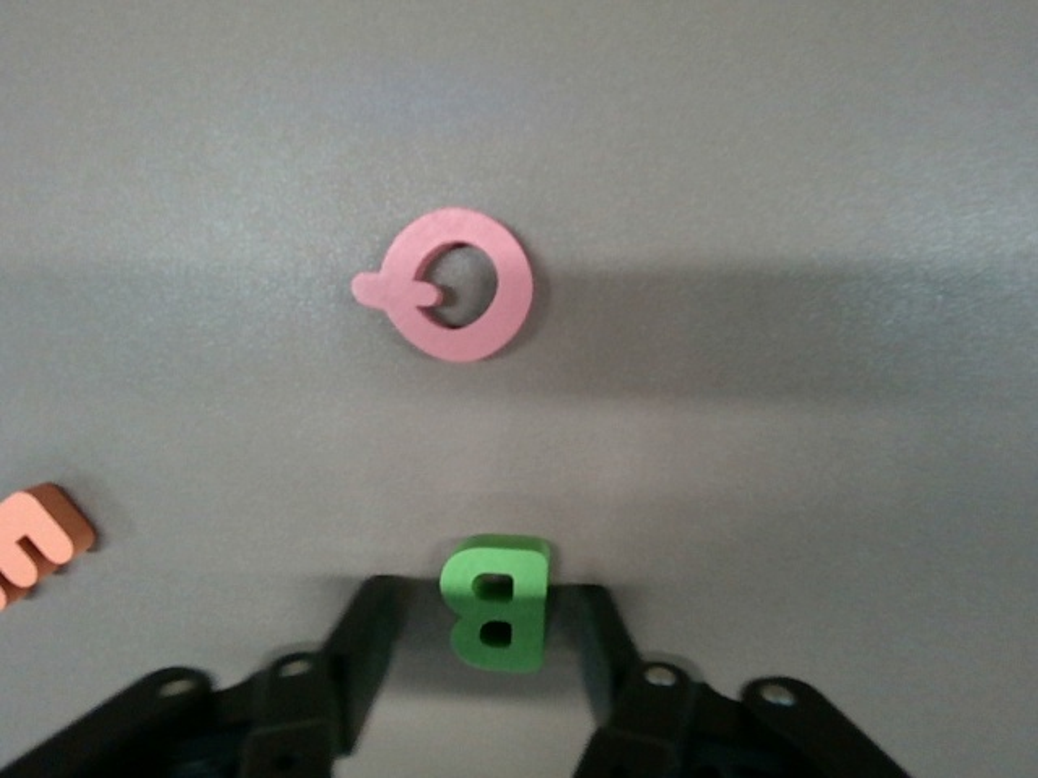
Could you tell me whether the green letter would fit into a gap 5 centimetres wide? (Y/N) Answer: Y
Depth estimate for the green letter, please. Answer: Its depth is about 15.2 centimetres.
